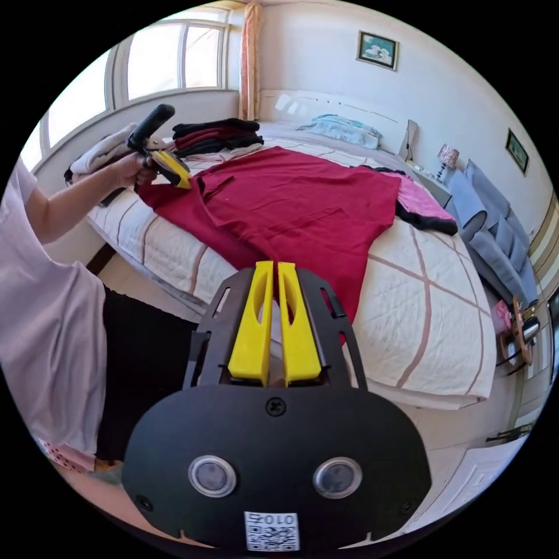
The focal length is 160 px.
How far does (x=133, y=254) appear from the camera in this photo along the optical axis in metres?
0.314

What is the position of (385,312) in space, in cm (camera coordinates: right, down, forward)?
(14.6, 3.8, 19.3)

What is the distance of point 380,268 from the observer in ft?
0.747

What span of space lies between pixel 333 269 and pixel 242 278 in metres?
0.149

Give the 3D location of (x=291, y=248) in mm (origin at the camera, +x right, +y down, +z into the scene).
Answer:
(19, -53, 237)

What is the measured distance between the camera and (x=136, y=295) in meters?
0.840

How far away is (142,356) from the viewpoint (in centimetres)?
19.8

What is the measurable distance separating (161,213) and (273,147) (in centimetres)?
61.5

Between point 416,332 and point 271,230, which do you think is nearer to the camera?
point 416,332

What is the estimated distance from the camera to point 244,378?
6.0 cm

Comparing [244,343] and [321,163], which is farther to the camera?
[321,163]

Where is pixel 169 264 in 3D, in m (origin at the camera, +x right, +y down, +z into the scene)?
(-0.213, -0.040, 0.274)

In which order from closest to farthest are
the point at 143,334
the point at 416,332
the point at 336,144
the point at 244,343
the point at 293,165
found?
1. the point at 244,343
2. the point at 416,332
3. the point at 143,334
4. the point at 293,165
5. the point at 336,144

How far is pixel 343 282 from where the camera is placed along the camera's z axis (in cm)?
20.3

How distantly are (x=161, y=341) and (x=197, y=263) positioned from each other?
149mm

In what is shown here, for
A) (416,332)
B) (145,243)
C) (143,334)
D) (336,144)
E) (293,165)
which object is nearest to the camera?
(416,332)

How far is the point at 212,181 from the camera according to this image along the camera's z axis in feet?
1.140

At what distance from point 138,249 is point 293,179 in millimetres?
436

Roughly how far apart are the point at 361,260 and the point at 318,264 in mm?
65

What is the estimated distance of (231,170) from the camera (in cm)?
40.4

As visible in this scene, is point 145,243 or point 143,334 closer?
point 143,334

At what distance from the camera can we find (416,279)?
215mm

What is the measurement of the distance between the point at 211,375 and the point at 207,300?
22.1 centimetres
